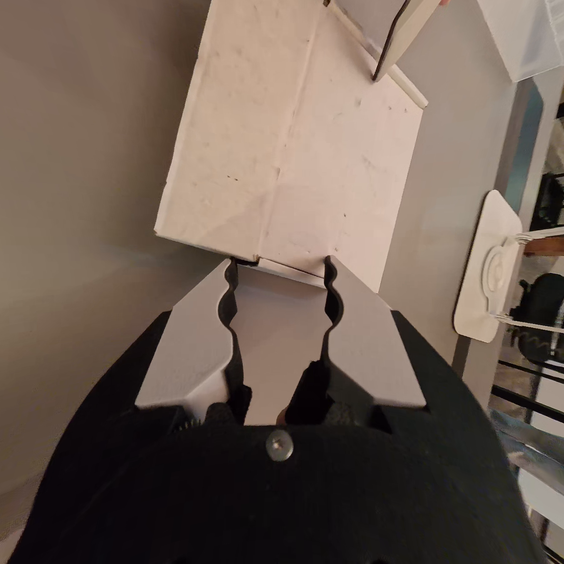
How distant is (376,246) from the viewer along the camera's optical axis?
17.3 centimetres

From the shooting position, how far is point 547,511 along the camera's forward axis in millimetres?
2949

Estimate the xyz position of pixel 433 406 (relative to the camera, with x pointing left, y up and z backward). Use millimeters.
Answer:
(-39, -32, -61)

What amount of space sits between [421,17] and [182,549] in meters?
0.221

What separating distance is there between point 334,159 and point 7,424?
23.4cm

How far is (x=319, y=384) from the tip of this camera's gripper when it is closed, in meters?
0.172

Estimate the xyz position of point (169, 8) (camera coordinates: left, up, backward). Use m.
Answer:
(0.066, 0.160, -0.139)

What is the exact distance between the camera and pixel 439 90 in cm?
27.1

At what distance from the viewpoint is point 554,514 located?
2.899 meters

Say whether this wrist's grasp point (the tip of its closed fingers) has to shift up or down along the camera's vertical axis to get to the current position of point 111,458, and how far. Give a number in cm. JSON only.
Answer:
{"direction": "down", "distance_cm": 5.2}

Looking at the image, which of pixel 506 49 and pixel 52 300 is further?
pixel 506 49

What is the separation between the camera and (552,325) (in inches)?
55.15

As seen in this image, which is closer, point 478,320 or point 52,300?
point 52,300

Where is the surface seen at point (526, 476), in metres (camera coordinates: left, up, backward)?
(-3.271, -2.603, -3.165)

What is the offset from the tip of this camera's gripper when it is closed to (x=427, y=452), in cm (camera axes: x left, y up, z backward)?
(-3.1, -5.2, 10.1)

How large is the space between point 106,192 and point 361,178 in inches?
6.15

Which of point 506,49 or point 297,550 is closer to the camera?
point 297,550

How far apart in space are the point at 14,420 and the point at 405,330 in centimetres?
20.0

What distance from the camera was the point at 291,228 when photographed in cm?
13.7

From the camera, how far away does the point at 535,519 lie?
10.758ft

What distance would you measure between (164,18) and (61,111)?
8.1 centimetres

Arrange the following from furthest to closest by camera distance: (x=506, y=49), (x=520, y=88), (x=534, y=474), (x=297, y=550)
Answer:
(x=534, y=474) → (x=520, y=88) → (x=506, y=49) → (x=297, y=550)

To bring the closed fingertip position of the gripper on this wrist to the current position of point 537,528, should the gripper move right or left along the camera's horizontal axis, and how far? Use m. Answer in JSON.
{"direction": "right", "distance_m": 3.562}

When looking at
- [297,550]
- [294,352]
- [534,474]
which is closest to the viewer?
[297,550]

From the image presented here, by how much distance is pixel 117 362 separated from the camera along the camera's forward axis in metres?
0.071

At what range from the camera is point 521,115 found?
384 millimetres

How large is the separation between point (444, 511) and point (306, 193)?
135 mm
